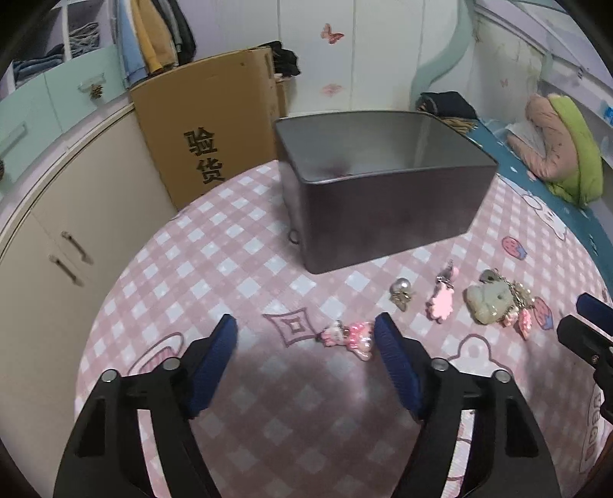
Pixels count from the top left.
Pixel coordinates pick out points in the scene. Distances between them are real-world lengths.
Going straight from the spot at pixel (452, 94) to the spot at pixel (121, 157) covers 163.7 cm.
From the spot at pixel (390, 76) to the spot at pixel (288, 164) it is 146.9 cm.
The spot at pixel (417, 121) lies at a distance from the spot at pixel (454, 107) of about 126.0 cm.
The distance between the lens and the spot at pixel (121, 157) is 52.9 cm.
Checking the spot at pixel (215, 313) against the spot at pixel (454, 107), the farther from the camera turns out to be the spot at pixel (454, 107).
